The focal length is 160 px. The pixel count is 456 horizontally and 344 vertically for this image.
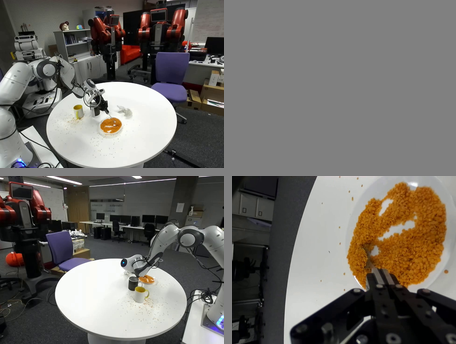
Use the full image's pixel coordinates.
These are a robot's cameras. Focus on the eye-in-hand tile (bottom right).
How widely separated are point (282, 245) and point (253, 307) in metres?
2.29

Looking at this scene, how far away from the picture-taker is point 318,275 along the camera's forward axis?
42.4 cm

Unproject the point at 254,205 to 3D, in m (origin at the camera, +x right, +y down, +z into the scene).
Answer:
(-1.947, -1.199, 3.537)

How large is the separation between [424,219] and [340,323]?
169 millimetres

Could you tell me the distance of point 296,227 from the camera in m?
2.61

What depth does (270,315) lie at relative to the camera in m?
3.50

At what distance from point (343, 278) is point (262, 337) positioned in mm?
4462

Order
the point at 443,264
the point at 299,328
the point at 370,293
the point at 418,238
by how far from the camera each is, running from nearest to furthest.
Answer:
the point at 299,328 < the point at 370,293 < the point at 443,264 < the point at 418,238

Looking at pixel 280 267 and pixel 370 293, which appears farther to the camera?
pixel 280 267

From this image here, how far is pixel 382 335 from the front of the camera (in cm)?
7.1

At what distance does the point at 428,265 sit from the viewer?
7.40 inches

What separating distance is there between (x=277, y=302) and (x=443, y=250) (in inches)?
135.40

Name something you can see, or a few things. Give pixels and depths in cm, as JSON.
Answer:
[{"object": "plate", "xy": [451, 222], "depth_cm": 17.0}, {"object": "metal spoon", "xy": [369, 264], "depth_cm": 26.3}, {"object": "orange grains", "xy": [418, 246], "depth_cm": 20.3}]

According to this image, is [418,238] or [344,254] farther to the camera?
[344,254]

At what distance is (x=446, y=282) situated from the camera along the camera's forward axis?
18.4cm

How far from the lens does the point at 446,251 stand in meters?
0.17

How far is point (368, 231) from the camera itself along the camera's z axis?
0.890 ft

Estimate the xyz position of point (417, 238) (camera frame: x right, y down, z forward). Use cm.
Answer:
(9.5, -2.8, 20.4)
